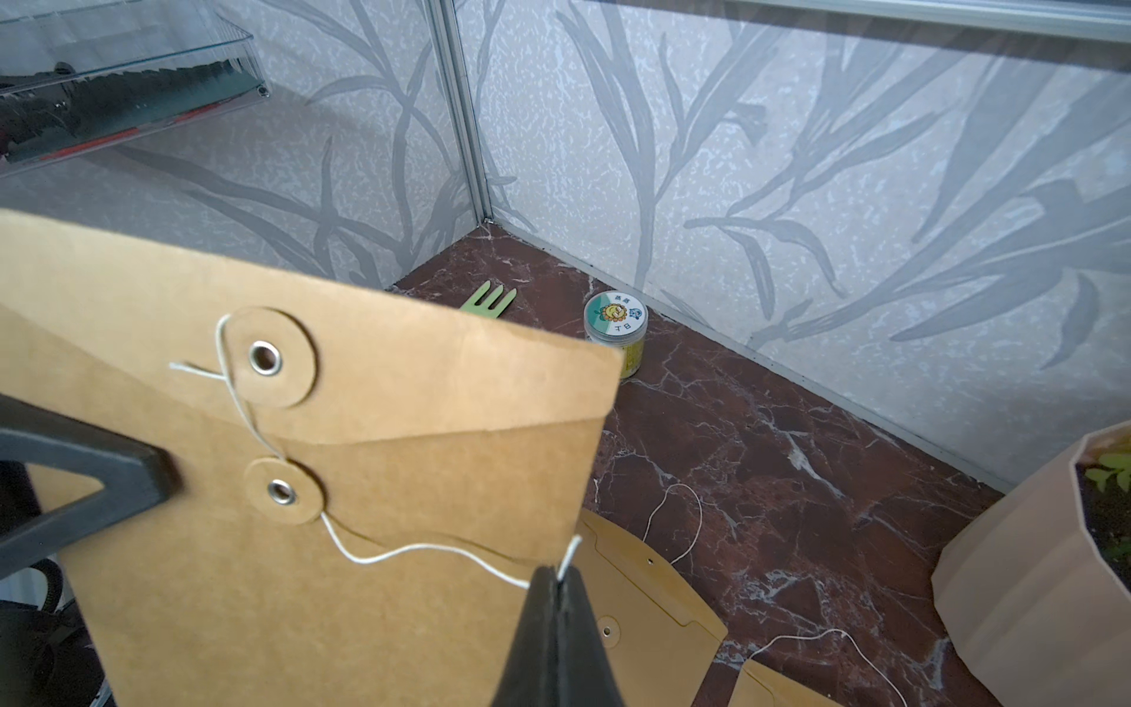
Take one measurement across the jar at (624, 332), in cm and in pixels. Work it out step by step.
True size ≈ 9.6 cm
Edge pixels: (593, 297), (642, 352)
Apparent size = √((642 - 593)² + (352 - 297)²) = 74 px
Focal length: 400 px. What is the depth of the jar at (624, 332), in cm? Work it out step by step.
Depth = focal length × true size / apparent size = 400 × 9.6 / 74 = 51.9 cm
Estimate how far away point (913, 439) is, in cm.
49.4
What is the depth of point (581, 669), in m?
0.064
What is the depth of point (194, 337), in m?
0.098
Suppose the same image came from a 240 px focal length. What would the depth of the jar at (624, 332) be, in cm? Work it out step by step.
Depth = focal length × true size / apparent size = 240 × 9.6 / 74 = 31.1 cm
